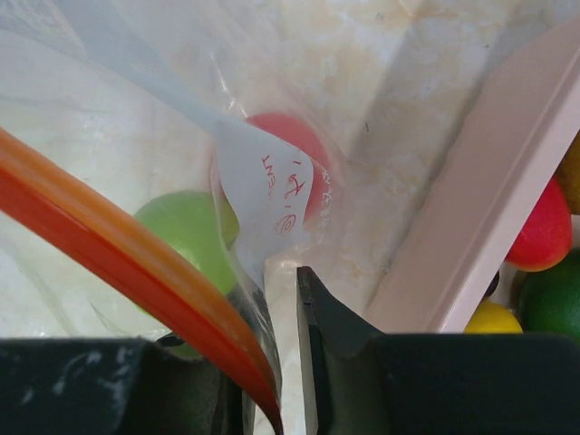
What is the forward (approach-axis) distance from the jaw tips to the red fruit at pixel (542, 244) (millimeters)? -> 63 millimeters in the pointing direction.
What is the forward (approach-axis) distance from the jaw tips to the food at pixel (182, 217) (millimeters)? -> 45 millimeters in the pointing direction.
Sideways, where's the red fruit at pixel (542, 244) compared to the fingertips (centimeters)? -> About 17.9 centimeters right.
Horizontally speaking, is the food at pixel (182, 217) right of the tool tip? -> no
